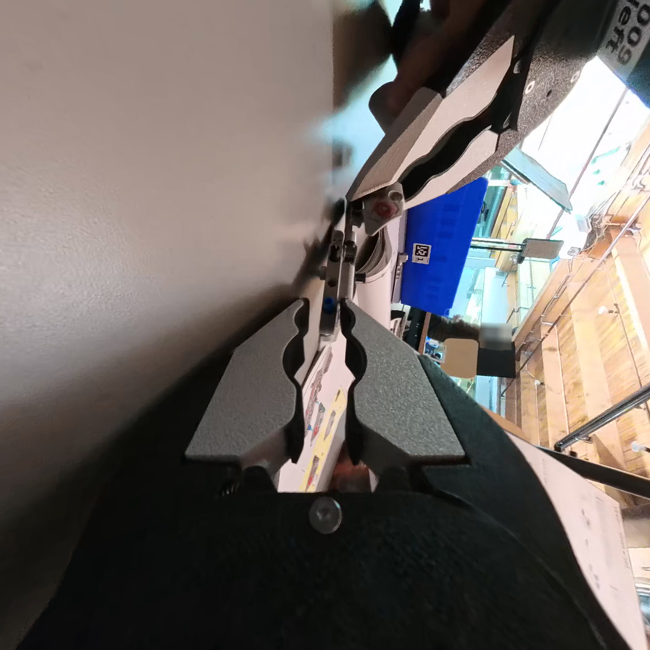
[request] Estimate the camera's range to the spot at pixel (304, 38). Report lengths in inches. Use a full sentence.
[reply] Seen from the camera, the spot at pixel (304, 38) lies at a depth of 4.3 in.
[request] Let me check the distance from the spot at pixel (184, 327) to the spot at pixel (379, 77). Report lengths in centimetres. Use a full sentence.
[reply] The segment joining the spot at pixel (184, 327) and the spot at pixel (379, 77) has a length of 22.8 cm.
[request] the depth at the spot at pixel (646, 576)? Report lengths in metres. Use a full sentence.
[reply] The z-distance from the camera to the spot at pixel (646, 576) is 2.274 m.
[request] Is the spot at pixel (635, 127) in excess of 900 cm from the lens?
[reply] No.
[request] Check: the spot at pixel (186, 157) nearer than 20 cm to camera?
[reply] Yes.
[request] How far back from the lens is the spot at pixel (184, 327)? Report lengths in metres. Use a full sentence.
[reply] Looking through the camera, the spot at pixel (184, 327) is about 0.084 m away.
